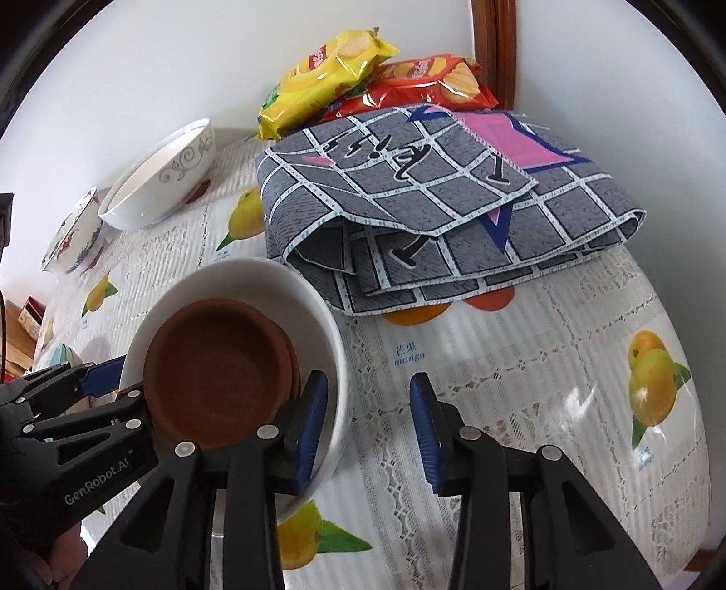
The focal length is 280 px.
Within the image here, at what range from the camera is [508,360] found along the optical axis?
0.447 feet

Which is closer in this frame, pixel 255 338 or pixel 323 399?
pixel 323 399

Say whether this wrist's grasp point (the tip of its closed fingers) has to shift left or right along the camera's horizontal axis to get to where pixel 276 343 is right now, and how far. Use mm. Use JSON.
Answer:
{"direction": "left", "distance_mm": 41}

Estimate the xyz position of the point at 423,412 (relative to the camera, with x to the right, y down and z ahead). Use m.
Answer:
(0.019, 0.036, 0.091)

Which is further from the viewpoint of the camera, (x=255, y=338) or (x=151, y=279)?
(x=151, y=279)

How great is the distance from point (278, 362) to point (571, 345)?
6.26 inches

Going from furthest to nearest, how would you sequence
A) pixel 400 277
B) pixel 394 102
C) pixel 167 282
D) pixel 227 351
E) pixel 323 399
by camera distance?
pixel 394 102
pixel 167 282
pixel 400 277
pixel 227 351
pixel 323 399

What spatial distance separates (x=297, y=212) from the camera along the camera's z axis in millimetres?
115

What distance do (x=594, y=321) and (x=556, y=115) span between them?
0.347 m

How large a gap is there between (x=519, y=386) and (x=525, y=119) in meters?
0.240

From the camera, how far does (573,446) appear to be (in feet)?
0.347

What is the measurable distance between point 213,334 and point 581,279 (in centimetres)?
22.2

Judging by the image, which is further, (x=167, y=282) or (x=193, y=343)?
(x=167, y=282)

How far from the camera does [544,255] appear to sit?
140mm

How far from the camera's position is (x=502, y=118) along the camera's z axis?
185 millimetres

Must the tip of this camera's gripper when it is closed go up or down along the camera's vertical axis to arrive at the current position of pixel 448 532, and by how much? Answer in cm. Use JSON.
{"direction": "down", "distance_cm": 7.1}

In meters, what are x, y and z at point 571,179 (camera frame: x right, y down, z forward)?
(0.144, -0.092, 0.144)

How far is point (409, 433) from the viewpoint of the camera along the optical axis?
0.421 ft

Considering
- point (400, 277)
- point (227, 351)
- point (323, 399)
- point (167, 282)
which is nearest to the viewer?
point (323, 399)

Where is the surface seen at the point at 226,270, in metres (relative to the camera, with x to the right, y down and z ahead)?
(-0.070, -0.019, 0.123)

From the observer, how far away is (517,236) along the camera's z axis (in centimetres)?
15.1

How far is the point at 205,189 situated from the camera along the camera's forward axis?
28.4 centimetres

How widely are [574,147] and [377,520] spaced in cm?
30.1

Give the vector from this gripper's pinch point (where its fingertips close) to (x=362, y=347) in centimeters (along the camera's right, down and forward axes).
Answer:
(-0.4, -1.5, 2.5)

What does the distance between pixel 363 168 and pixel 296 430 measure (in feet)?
0.579

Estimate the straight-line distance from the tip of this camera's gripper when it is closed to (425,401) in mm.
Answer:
39

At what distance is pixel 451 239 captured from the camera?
156 millimetres
